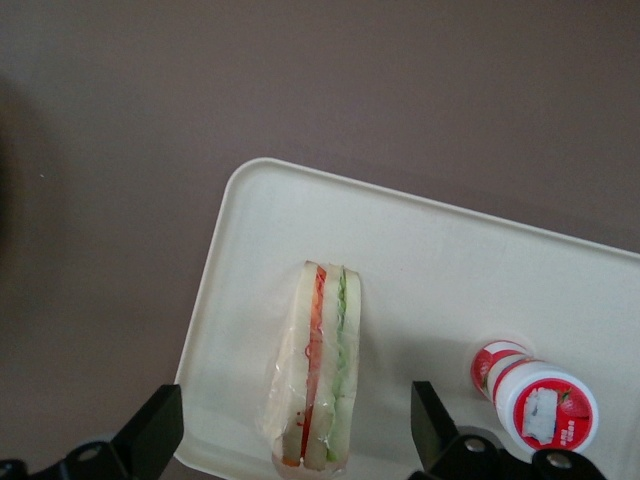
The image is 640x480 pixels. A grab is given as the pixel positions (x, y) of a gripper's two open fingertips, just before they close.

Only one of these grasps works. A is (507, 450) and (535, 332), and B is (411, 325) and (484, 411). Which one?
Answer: A

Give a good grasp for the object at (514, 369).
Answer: [[490, 436], [561, 350]]

